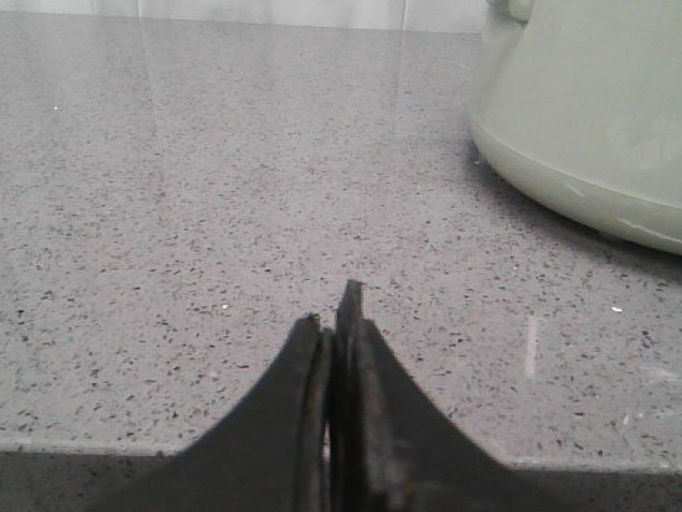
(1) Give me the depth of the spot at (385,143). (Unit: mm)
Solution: ~403 mm
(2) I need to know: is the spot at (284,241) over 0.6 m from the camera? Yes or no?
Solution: no
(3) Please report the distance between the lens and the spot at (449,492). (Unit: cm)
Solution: ~6.3 cm
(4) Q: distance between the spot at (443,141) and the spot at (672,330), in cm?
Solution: ~20.8 cm
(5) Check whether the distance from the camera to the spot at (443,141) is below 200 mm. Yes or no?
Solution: no
